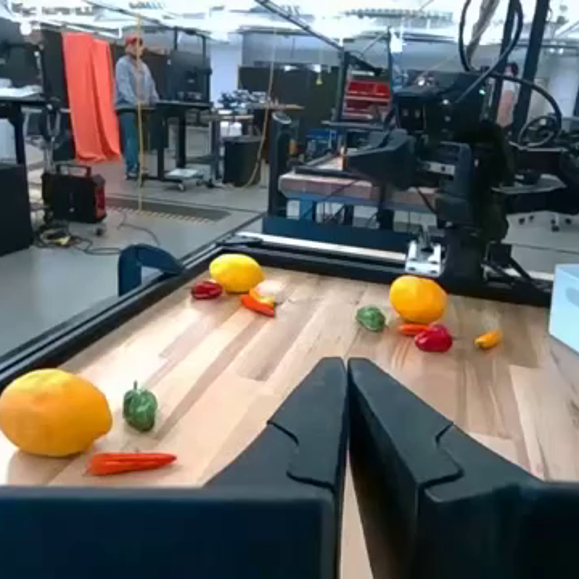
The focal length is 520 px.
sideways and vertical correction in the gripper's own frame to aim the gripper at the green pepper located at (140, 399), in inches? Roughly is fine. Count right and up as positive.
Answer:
-5, -6
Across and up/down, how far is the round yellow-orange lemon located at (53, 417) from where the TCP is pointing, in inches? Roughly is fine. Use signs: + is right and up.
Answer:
-7, -5
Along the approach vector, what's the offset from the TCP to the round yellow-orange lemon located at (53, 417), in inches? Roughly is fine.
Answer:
8
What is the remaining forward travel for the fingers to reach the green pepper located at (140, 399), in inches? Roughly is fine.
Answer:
10
